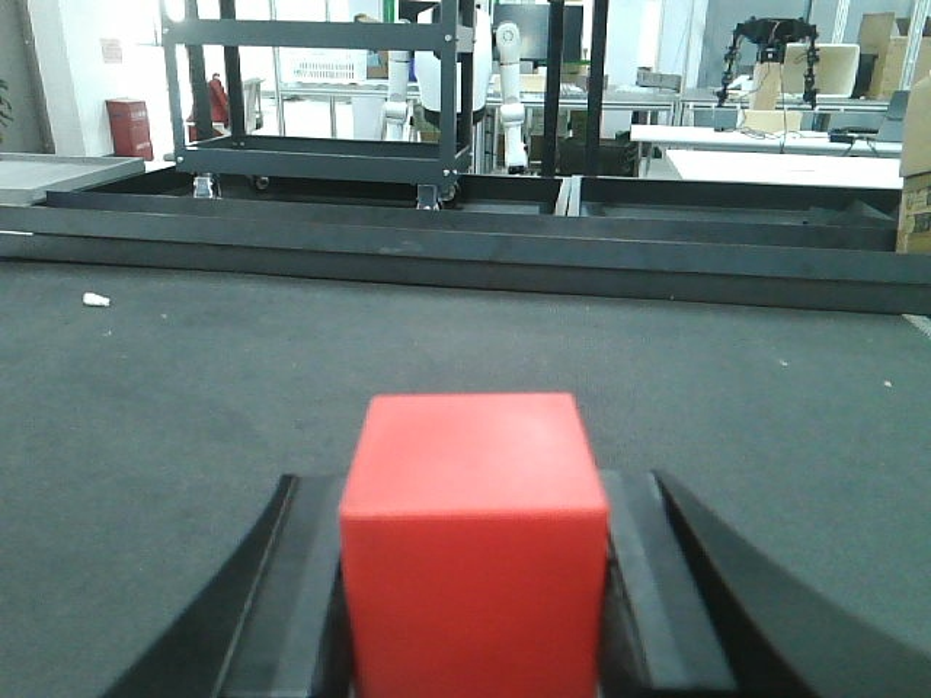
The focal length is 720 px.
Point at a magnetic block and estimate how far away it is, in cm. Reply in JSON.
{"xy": [473, 509], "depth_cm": 8.8}
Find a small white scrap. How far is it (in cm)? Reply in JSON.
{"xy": [95, 301], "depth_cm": 89.8}
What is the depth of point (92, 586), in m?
0.448
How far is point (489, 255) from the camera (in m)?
0.949
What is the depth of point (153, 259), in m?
1.029
